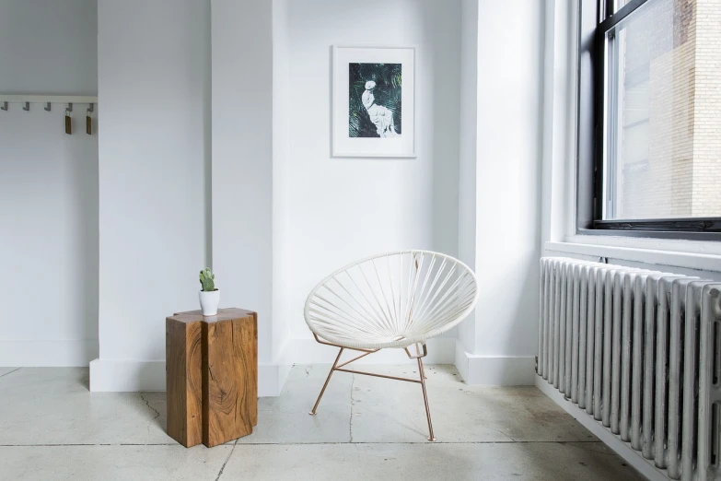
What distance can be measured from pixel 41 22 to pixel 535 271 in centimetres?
336

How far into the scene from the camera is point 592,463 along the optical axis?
1649 millimetres

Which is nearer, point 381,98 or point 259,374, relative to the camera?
point 259,374

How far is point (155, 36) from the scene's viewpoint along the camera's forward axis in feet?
7.67

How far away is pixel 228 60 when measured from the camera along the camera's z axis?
2.28m

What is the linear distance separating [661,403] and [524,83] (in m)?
1.80

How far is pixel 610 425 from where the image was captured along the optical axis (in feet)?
5.06

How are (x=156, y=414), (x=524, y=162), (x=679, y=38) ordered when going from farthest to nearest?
(x=524, y=162) → (x=156, y=414) → (x=679, y=38)

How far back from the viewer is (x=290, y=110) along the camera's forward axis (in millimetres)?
2820

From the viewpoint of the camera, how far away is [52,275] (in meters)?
2.74

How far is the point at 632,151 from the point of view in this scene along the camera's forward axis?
2.02 metres

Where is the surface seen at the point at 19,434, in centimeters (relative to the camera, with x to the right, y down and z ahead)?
(-146, 83, 186)

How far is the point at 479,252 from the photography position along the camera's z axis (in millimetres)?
2473

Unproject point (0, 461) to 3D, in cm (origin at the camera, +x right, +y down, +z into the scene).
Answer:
(-136, 84, 165)

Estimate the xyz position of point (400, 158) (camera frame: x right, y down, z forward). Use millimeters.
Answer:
(259, -533, 2840)

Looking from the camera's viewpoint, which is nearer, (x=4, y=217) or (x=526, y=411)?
(x=526, y=411)

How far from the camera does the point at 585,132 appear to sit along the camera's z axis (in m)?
2.25

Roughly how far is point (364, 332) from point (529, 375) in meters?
1.01

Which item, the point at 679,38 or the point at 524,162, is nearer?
the point at 679,38

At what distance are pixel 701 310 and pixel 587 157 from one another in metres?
1.29

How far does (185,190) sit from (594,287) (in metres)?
2.03

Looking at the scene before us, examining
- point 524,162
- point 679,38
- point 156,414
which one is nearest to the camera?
point 679,38

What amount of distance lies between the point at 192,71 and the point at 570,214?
85.1 inches
